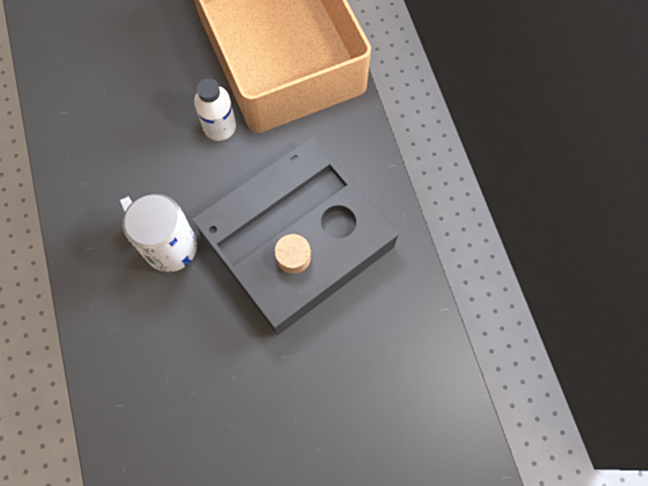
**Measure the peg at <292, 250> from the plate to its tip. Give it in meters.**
approx. 0.03 metres

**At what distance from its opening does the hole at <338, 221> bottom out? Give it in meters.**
approx. 0.02 metres

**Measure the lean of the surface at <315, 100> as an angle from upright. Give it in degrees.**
approx. 0°

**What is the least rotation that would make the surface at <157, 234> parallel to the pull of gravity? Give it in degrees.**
approx. 90°

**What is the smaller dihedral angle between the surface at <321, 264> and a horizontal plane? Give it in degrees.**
approx. 0°

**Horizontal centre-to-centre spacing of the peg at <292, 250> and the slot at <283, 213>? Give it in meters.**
approx. 0.06 metres

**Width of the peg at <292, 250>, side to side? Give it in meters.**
approx. 0.04 metres

